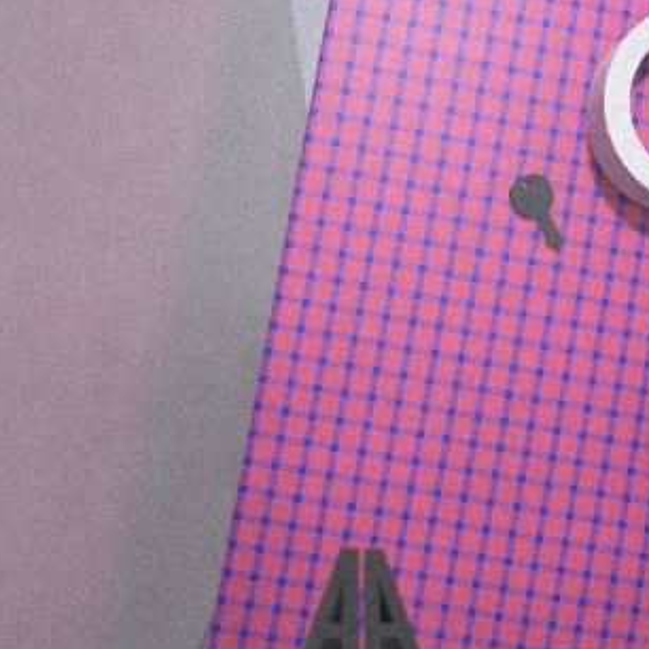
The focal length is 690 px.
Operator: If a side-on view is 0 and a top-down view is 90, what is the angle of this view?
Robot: about 87°
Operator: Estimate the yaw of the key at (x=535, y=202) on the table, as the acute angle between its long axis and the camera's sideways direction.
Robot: about 64°
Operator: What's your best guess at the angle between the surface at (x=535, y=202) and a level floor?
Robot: about 1°
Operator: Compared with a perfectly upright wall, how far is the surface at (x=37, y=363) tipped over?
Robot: about 0°
